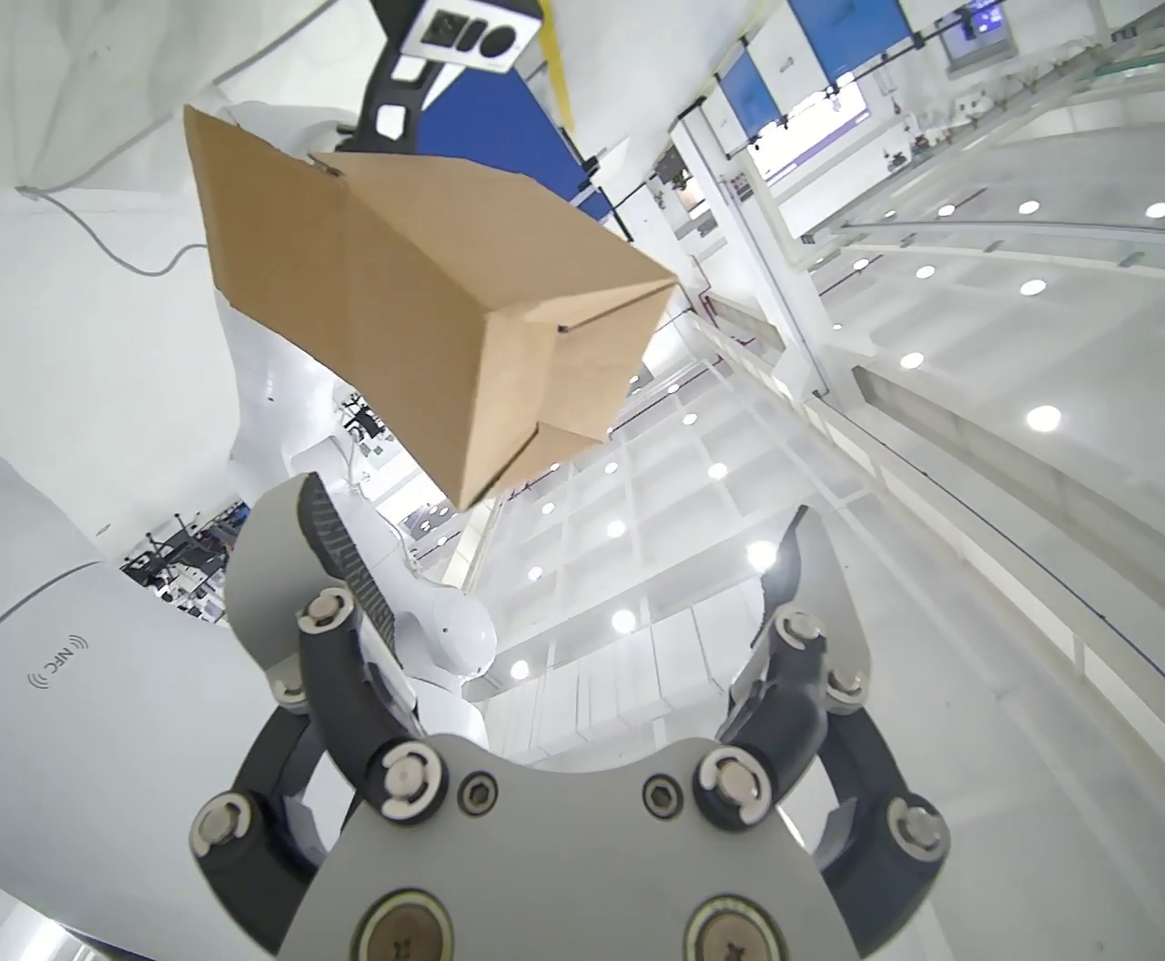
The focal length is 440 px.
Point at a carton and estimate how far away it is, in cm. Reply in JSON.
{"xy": [410, 308], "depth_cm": 12.5}
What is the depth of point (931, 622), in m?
3.892
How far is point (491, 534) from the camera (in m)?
9.056
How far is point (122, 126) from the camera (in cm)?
23.6
